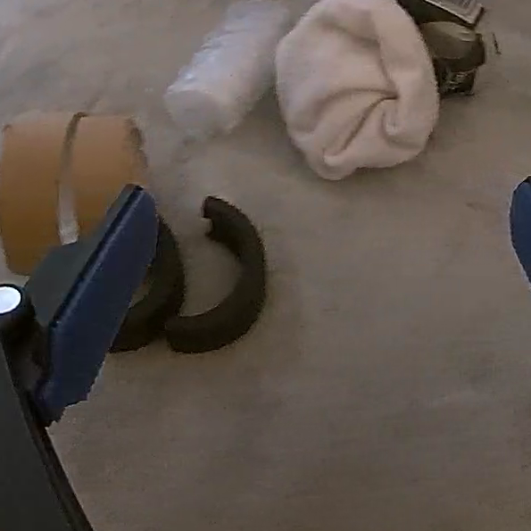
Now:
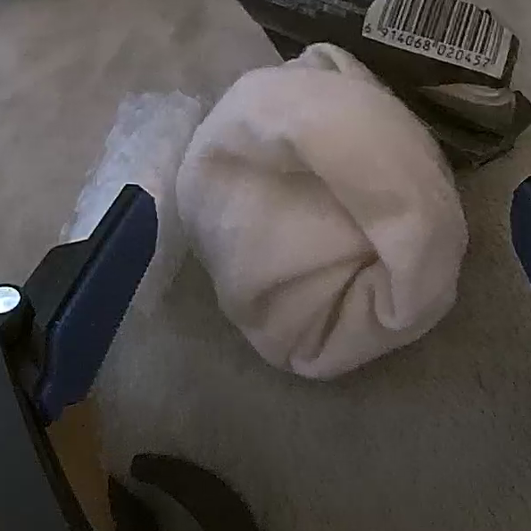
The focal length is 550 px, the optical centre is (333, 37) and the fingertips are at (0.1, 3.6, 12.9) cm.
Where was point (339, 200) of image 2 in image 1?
[382, 57]
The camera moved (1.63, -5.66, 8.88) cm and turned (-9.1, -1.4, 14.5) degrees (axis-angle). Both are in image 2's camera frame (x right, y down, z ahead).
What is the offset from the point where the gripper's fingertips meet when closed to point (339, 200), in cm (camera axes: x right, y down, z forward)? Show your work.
Match in image 1: (382, 57)
Lens distortion: small
Without the rotation = (382, 57) rotated by (9.1, 1.4, -14.5) degrees = (388, -45)
Parallax in y = -45 - 200 = -245 px
Pixels from centre = -45 - 37 = -82 px
Depth = (focal length · move down - pixels from centre · move ahead) / parallax = (550 · (-5.66) - (-82) · 8.88) / (-245) = (-3113 - (-728.16)) / (-245) = -2384.84 / (-245) = 9.7 cm
Right of the camera = (x - centre x) · depth / focal length = (339 - 333) · 9.7 / 550 = 0.1 cm
Down from the camera = (y - centre y) · depth / focal length = (200 - 37) · 9.7 / 550 = 2.9 cm
From the fingertips = (right, down, depth) - fingertips = (0.1, 2.9, 9.7) - (0.1, 3.6, 12.9) = (0.0, -0.7, -3.2) cm
Between the fingers? maybe
